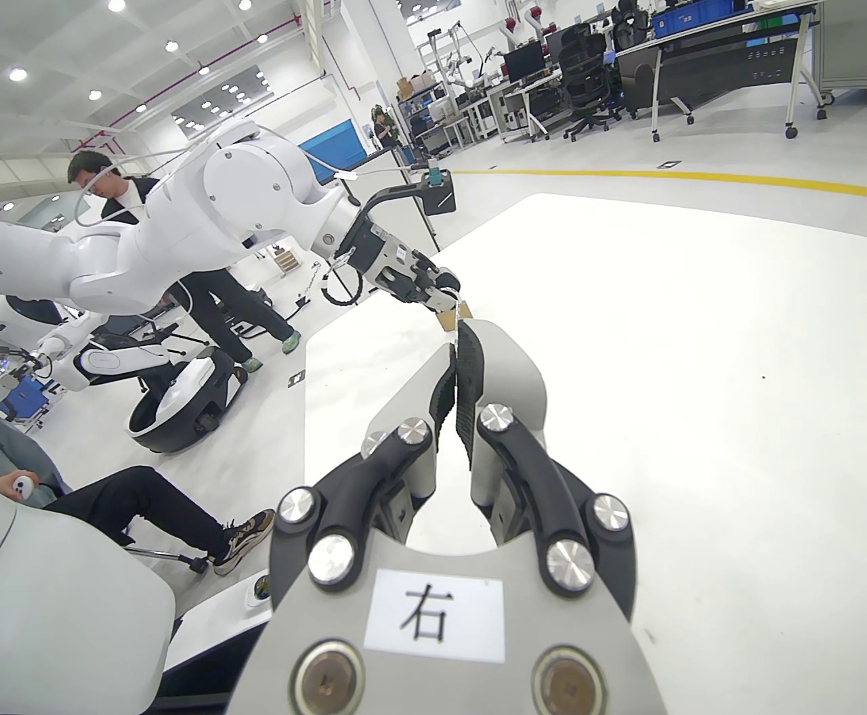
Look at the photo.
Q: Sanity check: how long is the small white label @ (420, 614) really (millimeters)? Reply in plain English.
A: I make the small white label @ (420, 614) about 22 mm.
